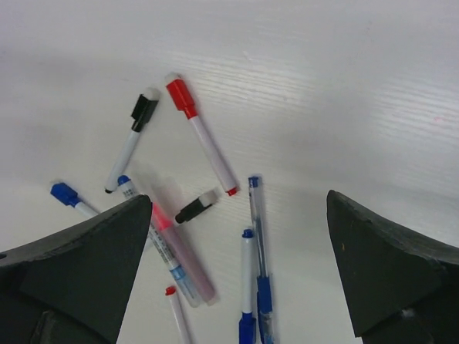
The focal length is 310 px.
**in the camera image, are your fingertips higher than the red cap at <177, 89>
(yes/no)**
No

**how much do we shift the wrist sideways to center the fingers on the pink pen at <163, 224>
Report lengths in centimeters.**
6.6 centimetres to the left

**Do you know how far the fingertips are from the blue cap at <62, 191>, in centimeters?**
Approximately 24.1 centimetres

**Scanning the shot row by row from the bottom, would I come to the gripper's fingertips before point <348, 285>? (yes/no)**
No

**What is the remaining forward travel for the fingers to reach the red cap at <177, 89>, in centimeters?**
Approximately 12.0 centimetres

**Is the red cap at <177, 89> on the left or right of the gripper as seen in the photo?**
Left

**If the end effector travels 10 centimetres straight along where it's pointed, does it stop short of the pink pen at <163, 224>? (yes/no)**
No

